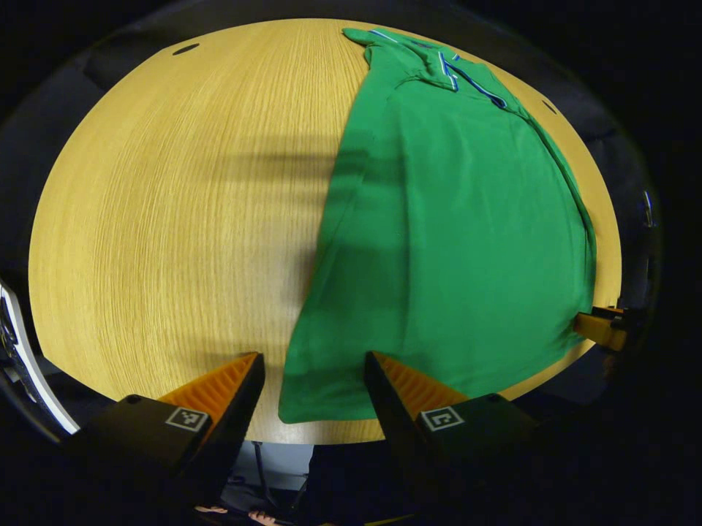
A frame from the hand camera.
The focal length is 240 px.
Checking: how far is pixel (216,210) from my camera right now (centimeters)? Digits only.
16.2
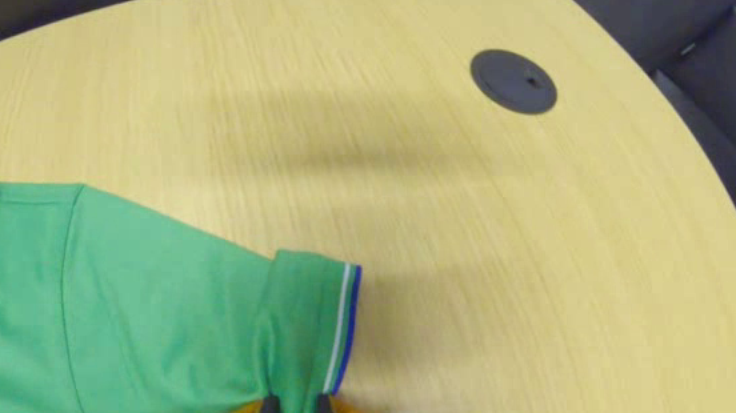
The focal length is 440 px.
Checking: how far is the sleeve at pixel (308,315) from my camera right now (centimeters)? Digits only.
14.7
